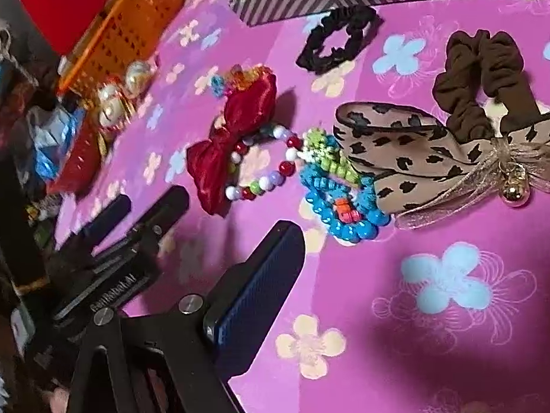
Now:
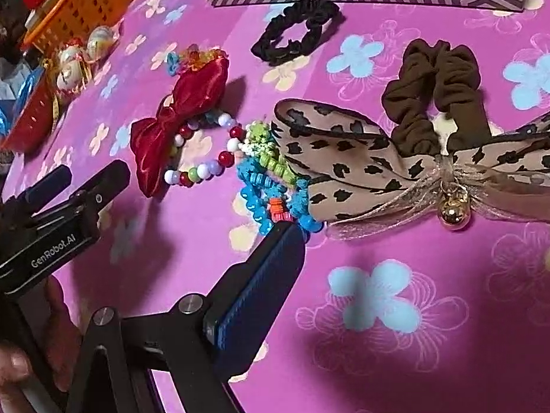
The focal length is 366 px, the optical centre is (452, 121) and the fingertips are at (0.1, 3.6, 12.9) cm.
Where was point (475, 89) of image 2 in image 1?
[519, 72]
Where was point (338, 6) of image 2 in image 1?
[374, 10]
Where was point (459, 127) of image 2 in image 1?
[509, 109]
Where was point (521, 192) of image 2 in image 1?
out of view
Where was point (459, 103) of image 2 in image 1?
[506, 87]
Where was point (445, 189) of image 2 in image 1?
[503, 170]
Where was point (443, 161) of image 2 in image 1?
[498, 143]
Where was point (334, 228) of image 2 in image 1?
[402, 219]
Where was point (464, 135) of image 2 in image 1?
[514, 116]
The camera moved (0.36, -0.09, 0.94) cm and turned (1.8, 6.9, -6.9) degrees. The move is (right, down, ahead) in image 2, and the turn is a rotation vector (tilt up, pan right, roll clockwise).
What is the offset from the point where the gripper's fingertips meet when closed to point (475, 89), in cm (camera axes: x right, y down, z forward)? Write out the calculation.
Match in image 1: (519, 72)
Lens distortion: small
Without the rotation = (519, 72) rotated by (-1.8, -6.9, 6.9) degrees = (479, 90)
Disparity in x = 479 - 475 = 4 px, too small to triangulate
Depth ≈ 18.5 cm
Right of the camera = (x - centre x) * depth / focal length = (475 - 452) * 18.5 / 366 = 1.2 cm
Down from the camera = (y - centre y) * depth / focal length = (89 - 121) * 18.5 / 366 = -1.6 cm
Offset = (right, down, depth) - fingertips = (1.2, -1.6, 18.5) - (0.1, 3.6, 12.9) = (1.1, -5.2, 5.6) cm
Would closing now pinch that exact spot? no
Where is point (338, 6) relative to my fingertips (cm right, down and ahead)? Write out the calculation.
Match in image 1: (374, 10)
Lens distortion: too large to triangulate
Depth ≈ 24.9 cm
Right of the camera ≈ -8.4 cm
Down from the camera ≈ -8.4 cm
Offset = (right, down, depth) - fingertips = (-8.4, -8.4, 24.9) - (0.1, 3.6, 12.9) = (-8.5, -12.0, 12.0) cm
Would closing now pinch that exact spot? no
